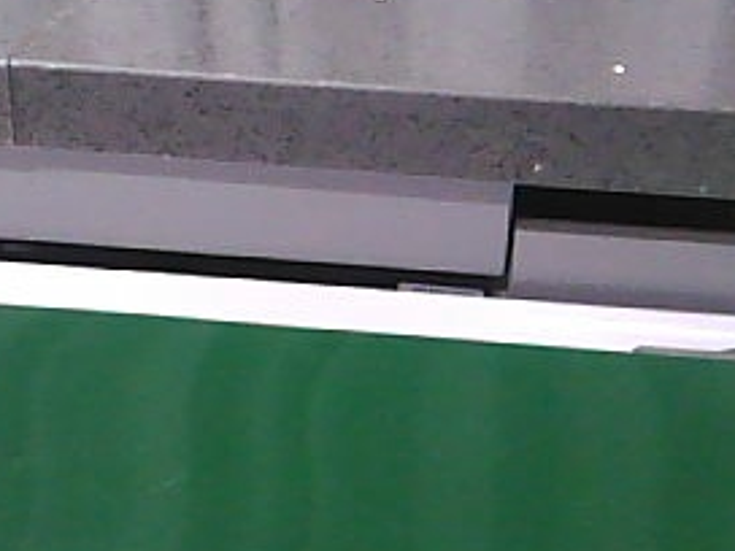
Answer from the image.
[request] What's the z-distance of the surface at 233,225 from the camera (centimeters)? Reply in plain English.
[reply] 60.3 centimetres or so.
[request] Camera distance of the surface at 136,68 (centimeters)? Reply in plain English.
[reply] Maybe 56.6 centimetres.
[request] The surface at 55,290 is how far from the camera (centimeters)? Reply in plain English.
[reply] Somewhere near 58.3 centimetres.
